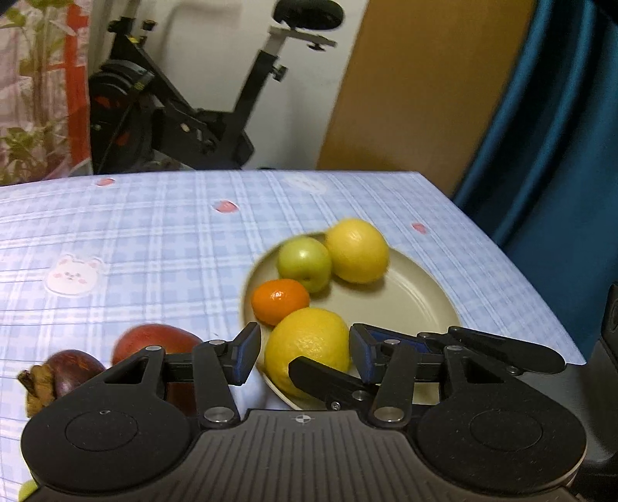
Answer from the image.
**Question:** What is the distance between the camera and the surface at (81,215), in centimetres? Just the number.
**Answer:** 25.9

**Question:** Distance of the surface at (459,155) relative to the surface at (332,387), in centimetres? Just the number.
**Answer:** 57.8

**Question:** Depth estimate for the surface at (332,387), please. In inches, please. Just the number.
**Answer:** 5.2

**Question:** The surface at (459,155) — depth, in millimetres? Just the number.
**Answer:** 521

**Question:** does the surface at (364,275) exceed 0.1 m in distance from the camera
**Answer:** yes

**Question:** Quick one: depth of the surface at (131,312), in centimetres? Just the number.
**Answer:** 20.2

